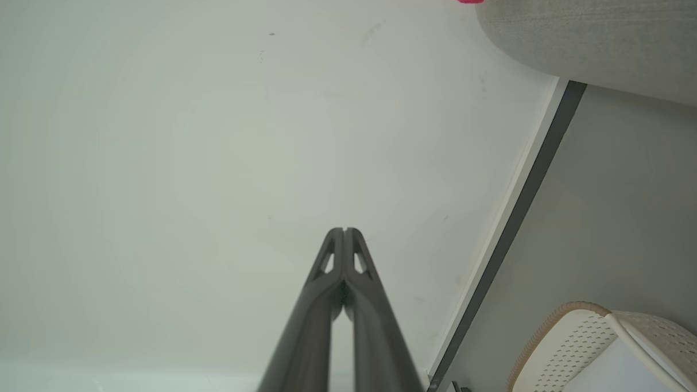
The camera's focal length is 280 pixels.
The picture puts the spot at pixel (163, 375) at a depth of 88.2 cm.
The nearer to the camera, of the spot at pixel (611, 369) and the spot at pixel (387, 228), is the spot at pixel (611, 369).
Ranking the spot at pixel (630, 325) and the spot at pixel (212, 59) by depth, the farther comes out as the spot at pixel (212, 59).
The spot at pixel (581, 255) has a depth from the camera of 51.6 cm.
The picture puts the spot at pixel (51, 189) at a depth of 56.5 cm.
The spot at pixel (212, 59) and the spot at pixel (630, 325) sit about 69.0 cm from each other.
